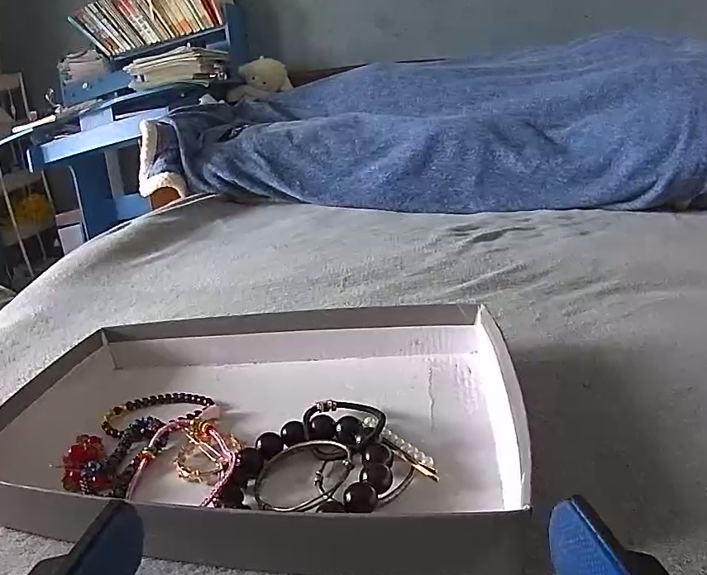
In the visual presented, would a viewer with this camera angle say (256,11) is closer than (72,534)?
No

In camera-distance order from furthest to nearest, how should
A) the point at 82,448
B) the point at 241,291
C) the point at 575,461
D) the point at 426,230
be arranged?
1. the point at 426,230
2. the point at 241,291
3. the point at 82,448
4. the point at 575,461

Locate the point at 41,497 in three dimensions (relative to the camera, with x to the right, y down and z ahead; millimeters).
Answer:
(-138, 88, 180)

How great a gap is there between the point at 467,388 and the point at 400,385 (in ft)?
0.134

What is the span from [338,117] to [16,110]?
1710 millimetres

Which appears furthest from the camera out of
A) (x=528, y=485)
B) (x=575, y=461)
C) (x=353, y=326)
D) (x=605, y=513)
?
(x=353, y=326)

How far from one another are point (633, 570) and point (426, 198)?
0.922 m

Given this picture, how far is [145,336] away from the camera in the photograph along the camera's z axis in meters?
0.365

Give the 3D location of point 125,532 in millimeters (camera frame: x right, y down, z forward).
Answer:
(-49, 50, 91)

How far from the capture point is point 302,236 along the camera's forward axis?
29.27 inches

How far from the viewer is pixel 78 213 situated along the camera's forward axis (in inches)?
74.06

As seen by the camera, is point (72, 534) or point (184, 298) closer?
point (72, 534)

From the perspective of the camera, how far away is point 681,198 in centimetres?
79.6

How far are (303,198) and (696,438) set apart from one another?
2.970ft

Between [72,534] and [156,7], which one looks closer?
[72,534]

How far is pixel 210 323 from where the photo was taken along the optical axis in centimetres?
35.7

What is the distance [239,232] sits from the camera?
82.9cm

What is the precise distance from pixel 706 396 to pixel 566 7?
1.732m

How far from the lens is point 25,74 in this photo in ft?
6.038

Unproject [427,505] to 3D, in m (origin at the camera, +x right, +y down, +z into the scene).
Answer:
(0.033, 0.094, 0.206)

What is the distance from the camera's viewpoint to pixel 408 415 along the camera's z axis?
10.77 inches

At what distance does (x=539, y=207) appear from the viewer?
897 millimetres

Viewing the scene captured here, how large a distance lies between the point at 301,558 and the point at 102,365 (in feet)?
0.873
